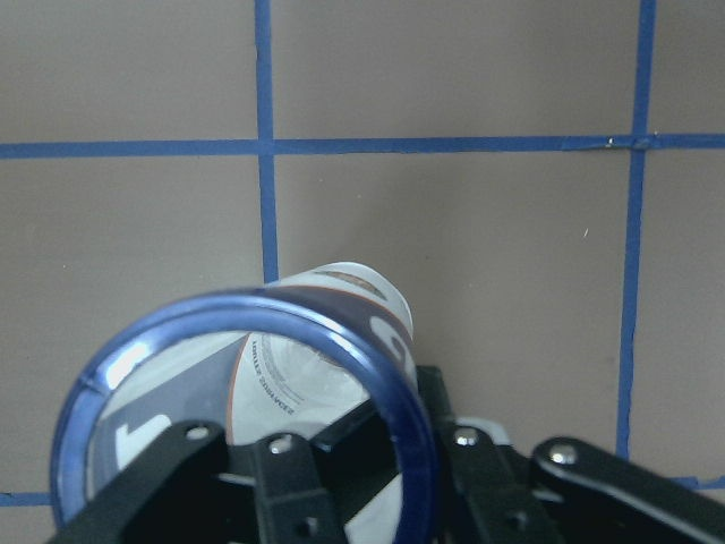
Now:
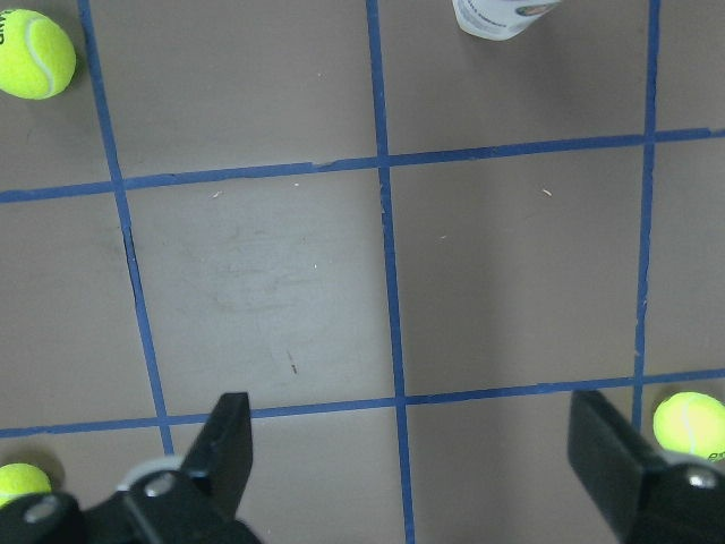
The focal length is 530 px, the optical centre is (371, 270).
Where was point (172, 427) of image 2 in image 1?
out of view
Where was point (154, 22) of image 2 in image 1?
out of view
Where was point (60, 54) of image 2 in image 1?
out of view
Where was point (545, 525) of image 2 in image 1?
out of view
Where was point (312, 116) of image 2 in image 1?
hidden
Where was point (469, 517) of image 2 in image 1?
out of view
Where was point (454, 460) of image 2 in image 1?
out of view
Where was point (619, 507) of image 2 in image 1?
on the gripper
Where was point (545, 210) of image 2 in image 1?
out of view
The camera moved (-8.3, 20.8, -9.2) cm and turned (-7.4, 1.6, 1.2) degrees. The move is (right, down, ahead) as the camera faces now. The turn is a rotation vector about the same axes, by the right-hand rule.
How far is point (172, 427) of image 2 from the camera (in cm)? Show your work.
Same point in image 1: out of view, so can't triangulate
Depth ≈ 53.0 cm
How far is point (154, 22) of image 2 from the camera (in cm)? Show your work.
Same point in image 1: out of view, so can't triangulate
Depth ≈ 43.9 cm
